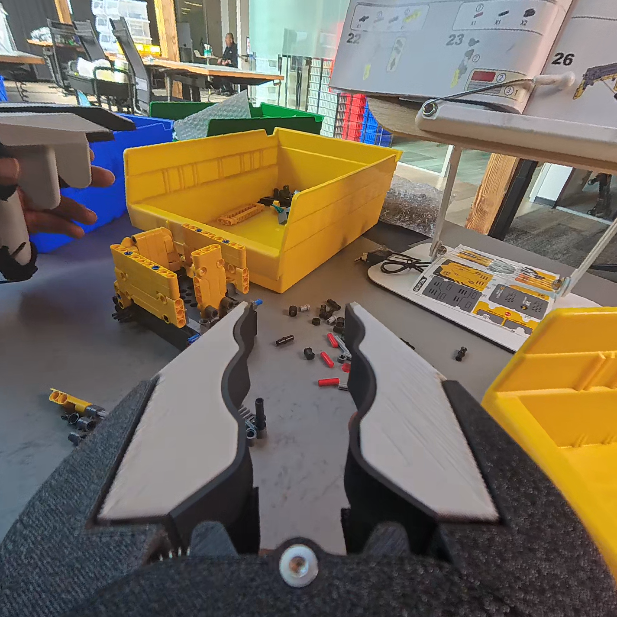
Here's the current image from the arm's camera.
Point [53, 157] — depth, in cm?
25 cm.
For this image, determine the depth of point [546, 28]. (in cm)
27 cm, roughly.
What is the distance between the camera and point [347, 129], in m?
That's 5.00 m.
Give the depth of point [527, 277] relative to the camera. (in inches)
Maybe 17 in.
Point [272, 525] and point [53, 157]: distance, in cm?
~27 cm
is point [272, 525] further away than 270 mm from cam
no
